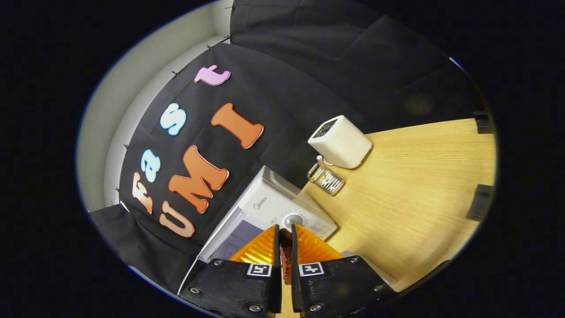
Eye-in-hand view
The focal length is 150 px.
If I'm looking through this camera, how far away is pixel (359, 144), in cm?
37.2
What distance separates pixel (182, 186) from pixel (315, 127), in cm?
82.3
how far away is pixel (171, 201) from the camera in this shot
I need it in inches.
24.8
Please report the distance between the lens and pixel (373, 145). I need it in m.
0.392
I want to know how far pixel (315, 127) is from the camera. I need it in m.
0.709
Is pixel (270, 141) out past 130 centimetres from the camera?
no
